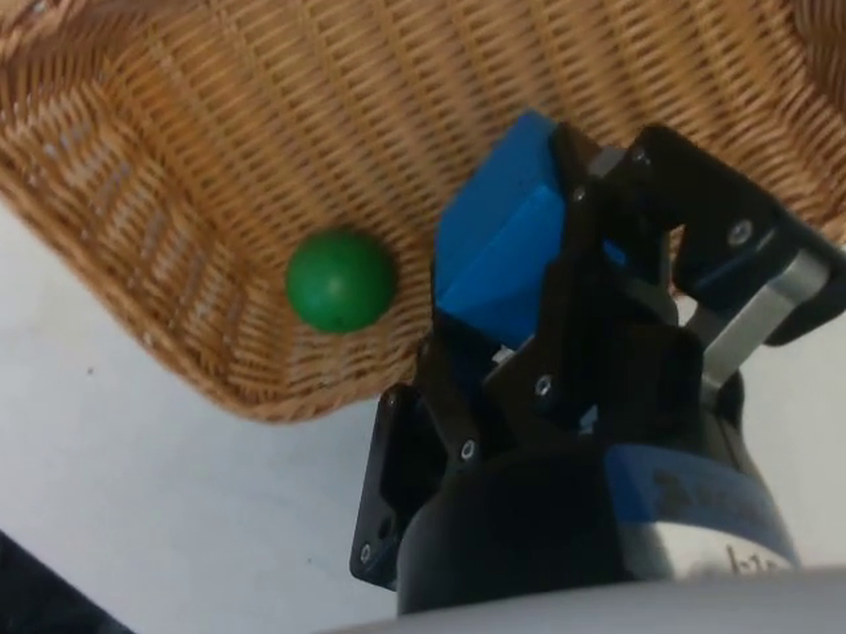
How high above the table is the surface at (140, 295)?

Its height is 2.2 inches.

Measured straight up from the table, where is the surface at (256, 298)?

It's 0.8 inches up.

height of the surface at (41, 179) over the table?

It's 2.1 inches up.

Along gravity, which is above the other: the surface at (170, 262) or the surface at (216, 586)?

It's the surface at (170, 262).

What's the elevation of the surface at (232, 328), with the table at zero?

It's 1.4 inches up.

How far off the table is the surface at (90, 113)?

It's 0.8 inches up.

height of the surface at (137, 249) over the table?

Its height is 1.7 inches.

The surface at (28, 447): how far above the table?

It's 0.0 inches up.

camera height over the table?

The camera is at 12.0 inches.

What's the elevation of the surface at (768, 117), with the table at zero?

Its height is 0.6 inches.

